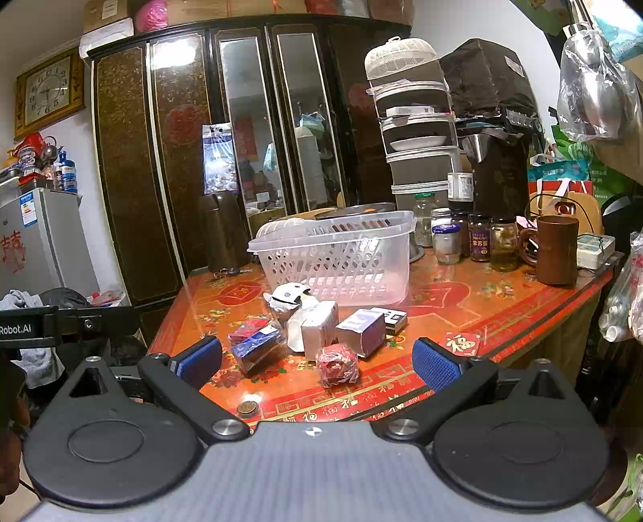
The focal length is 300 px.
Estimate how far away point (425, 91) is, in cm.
71.5
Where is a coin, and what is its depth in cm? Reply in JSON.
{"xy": [247, 408], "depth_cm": 28.4}
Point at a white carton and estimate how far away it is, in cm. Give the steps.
Pixel: (318, 329)
Edges: (301, 334), (335, 328)
Size in the image = sqrt((335 - 301)^2 + (334 - 328)^2) = 35 px
Real size ≈ 4.4 cm
Distance from the camera = focal length * real size / size in the image = 300 * 4.4 / 35 = 37.7 cm
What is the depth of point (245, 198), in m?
1.430
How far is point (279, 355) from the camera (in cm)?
39.5
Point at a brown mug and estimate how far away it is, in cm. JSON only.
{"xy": [557, 249], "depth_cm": 38.4}
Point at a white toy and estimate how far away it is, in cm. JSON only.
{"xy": [289, 295], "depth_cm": 46.2}
